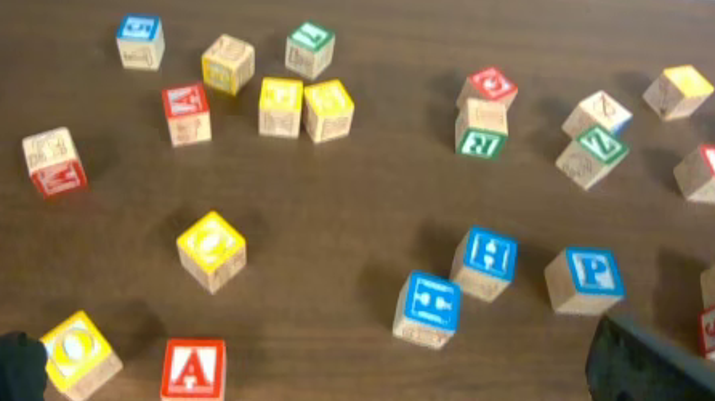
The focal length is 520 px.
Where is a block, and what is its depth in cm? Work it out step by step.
Position in the image: (84, 364)
Opposite edges: (53, 329), (99, 387)
Size in the image = √((99 − 53)² + (387 − 329)²) = 74 px
True size ≈ 4.1 cm
Depth = focal length × true size / size in the image = 520 × 4.1 / 74 = 28.8 cm
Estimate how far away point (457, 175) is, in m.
0.395
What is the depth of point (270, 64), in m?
0.455
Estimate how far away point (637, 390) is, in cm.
7.9
